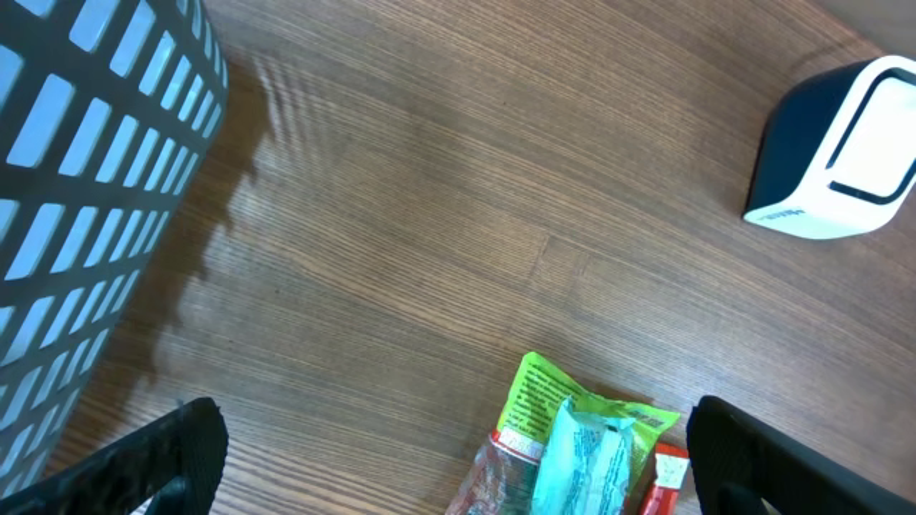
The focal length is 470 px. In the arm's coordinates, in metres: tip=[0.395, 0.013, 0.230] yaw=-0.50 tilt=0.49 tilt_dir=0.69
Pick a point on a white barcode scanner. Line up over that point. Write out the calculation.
White barcode scanner: at (835, 172)
Going straight down, the gripper lands at: (392, 303)
Error right in the image ~ 0.303 m
Error up in the image ~ 0.097 m
Image right, in the arm's axes = (cos(yaw), sin(yaw)) = (cos(-0.50), sin(-0.50)) = (0.878, -0.479)
Image up, in the arm's axes = (-sin(yaw), cos(yaw)) = (0.479, 0.878)
Move = error right * image right + error up * image up = 0.303 * (0.878, -0.479) + 0.097 * (0.479, 0.878) = (0.312, -0.060) m
Target = tip + move = (0.395, 0.013) + (0.312, -0.060) = (0.707, -0.047) m
Distance to move = sqrt(0.312**2 + (-0.060)**2) = 0.318 m
Lined up before the move (within 0.02 m)? 0.318 >= 0.02, so no
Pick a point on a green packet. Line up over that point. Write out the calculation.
Green packet: at (541, 388)
Going straight down, the gripper lands at: (392, 303)
Error right in the image ~ 0.106 m
Error up in the image ~ -0.059 m
Image right, in the arm's axes = (cos(yaw), sin(yaw)) = (cos(-0.50), sin(-0.50)) = (0.878, -0.479)
Image up, in the arm's axes = (-sin(yaw), cos(yaw)) = (0.479, 0.878)
Move = error right * image right + error up * image up = 0.106 * (0.878, -0.479) + (-0.059) * (0.479, 0.878) = (0.065, -0.103) m
Target = tip + move = (0.395, 0.013) + (0.065, -0.103) = (0.460, -0.090) m
Distance to move = sqrt(0.065**2 + (-0.103)**2) = 0.122 m
Lined up before the move (within 0.02 m)? 0.122 >= 0.02, so no
